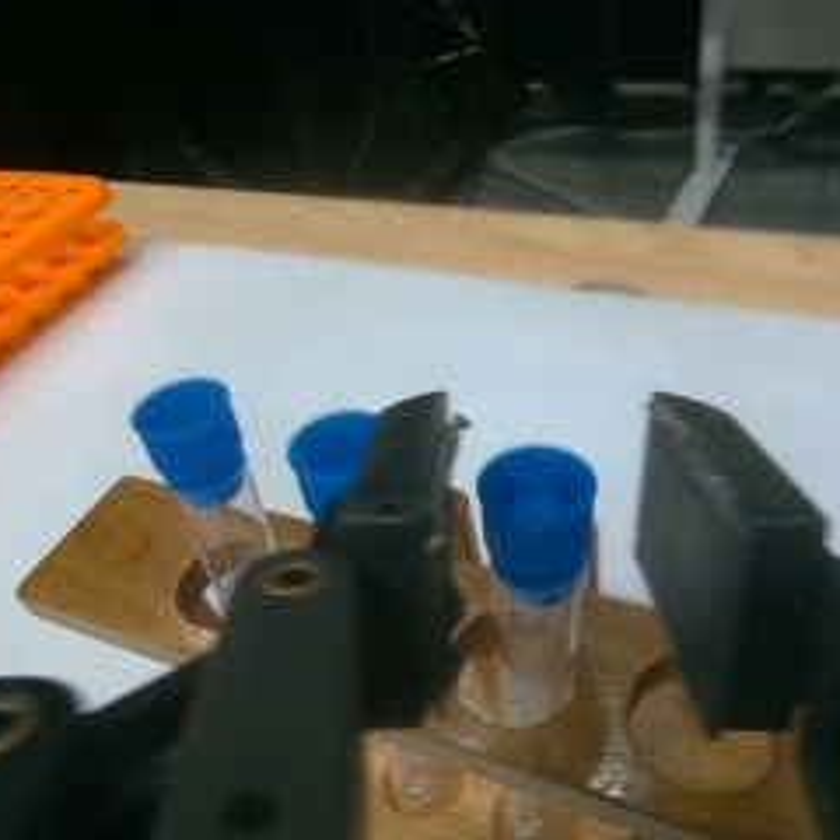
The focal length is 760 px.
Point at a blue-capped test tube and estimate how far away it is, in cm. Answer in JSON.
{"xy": [187, 428], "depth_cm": 12.5}
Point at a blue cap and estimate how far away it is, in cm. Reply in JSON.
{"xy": [537, 481], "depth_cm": 8.8}
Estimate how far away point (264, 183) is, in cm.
162.0
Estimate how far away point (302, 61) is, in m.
1.432
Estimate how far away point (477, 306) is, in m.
0.356
